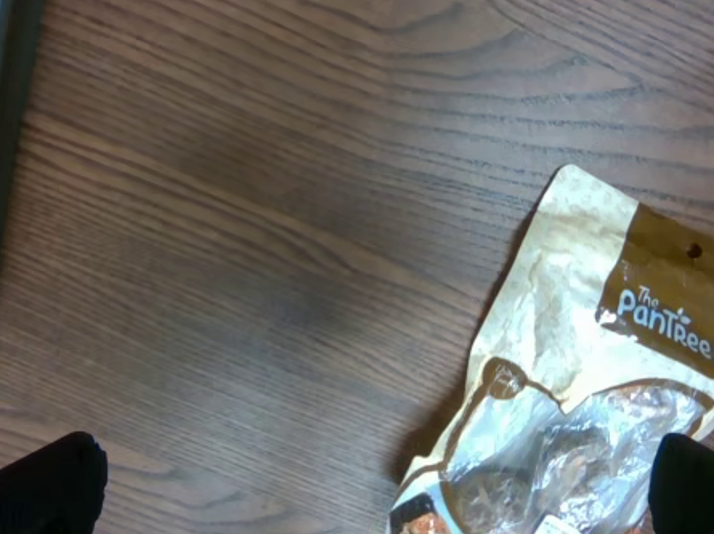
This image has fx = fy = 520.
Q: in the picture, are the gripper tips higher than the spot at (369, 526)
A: Yes.
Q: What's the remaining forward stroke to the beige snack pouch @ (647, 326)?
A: 14 cm.
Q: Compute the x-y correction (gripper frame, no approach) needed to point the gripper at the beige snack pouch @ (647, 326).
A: 13 cm to the right and 5 cm down.
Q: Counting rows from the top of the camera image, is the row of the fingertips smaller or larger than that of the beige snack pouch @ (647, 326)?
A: Larger.
